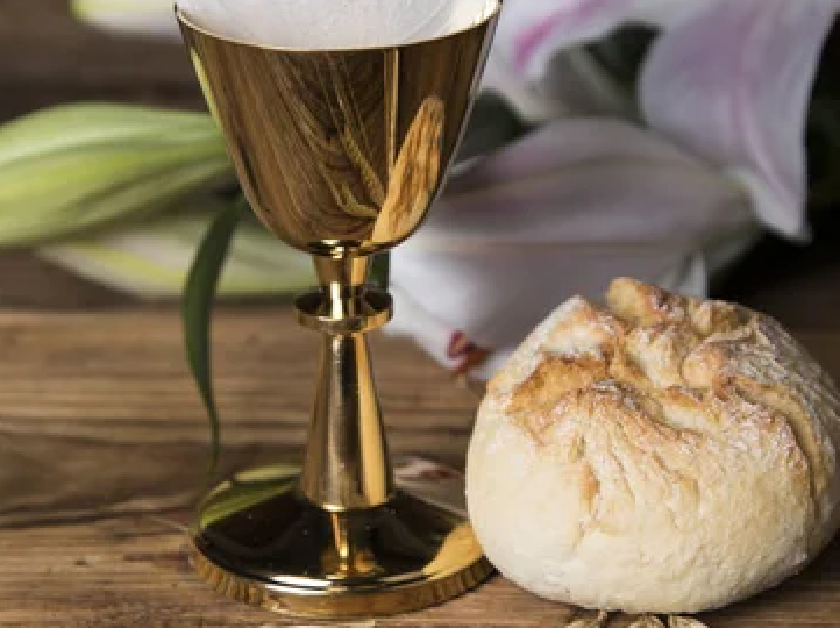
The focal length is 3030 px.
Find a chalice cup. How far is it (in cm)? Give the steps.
Position in the image: (343, 215)
Edge pixels: (333, 615), (343, 52)
Span in pixels = √((343 - 333)² + (615 - 52)²) = 563 px
True span ≈ 12.0 cm
Distance = focal length × true span / span in pixels = 3030 × 12.0 / 563 = 64.6 cm
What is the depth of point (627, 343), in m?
0.637
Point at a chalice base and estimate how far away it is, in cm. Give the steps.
Position in the image: (338, 545)
Edge pixels: (194, 543), (480, 550)
Span in pixels = √((480 - 194)² + (550 - 543)²) = 286 px
True span ≈ 6.2 cm
Distance = focal length × true span / span in pixels = 3030 × 6.2 / 286 = 65.7 cm
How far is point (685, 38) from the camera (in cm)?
73.6
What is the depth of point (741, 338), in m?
0.642
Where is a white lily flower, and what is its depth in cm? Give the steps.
Position in the image: (559, 233)
Edge pixels: (396, 294), (727, 177)
Span in pixels = √((727 - 396)² + (294 - 177)²) = 351 px
True span ≈ 8.4 cm
Distance = focal length × true span / span in pixels = 3030 × 8.4 / 351 = 72.5 cm
